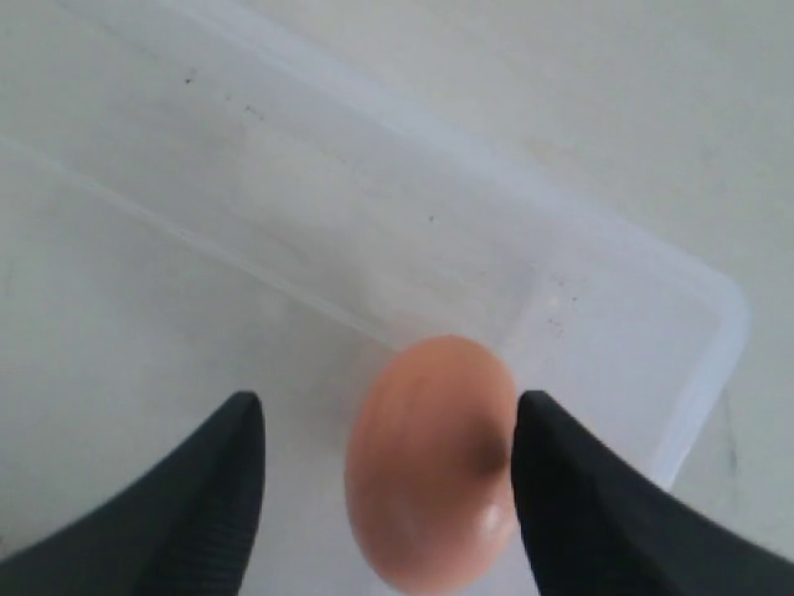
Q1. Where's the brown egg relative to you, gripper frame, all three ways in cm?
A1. 1 cm right, 2 cm down and 0 cm back, gripper frame.

